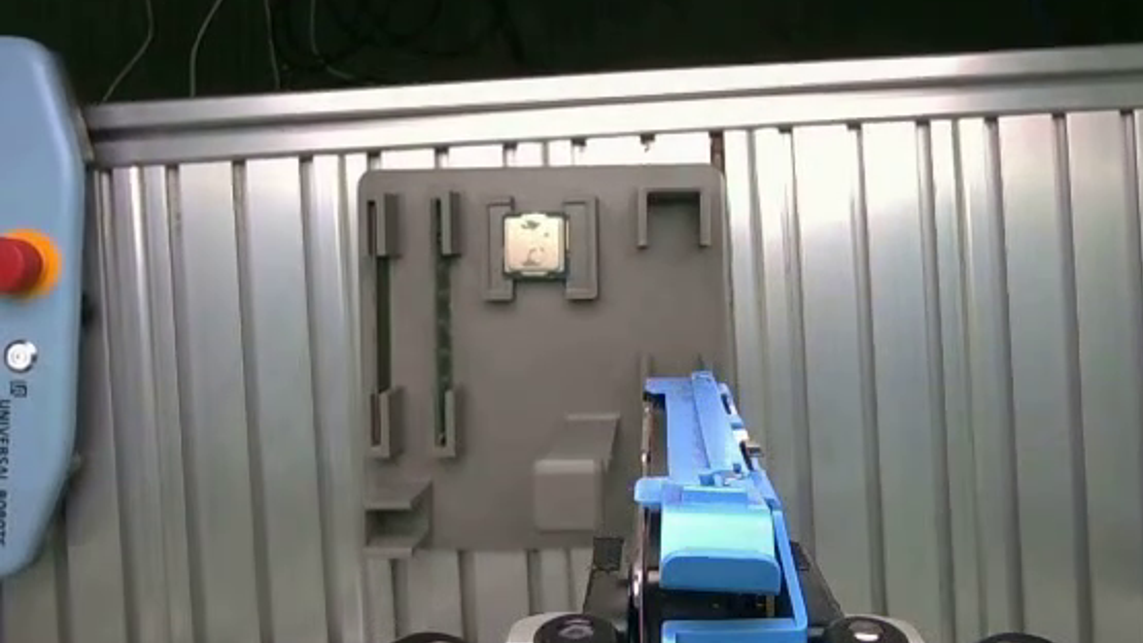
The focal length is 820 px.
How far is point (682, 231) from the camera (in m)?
0.46
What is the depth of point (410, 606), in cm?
47.3
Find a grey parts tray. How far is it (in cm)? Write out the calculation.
Position in the image: (528, 291)
Endpoints: (364, 364), (730, 354)
Apparent size = sqrt((730 - 364)^2 + (364 - 354)^2) = 366 px
Real size: about 20.5 cm
Distance = focal length * real size / apparent size = 820 * 20.5 / 366 = 45.9 cm
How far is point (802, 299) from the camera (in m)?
0.47
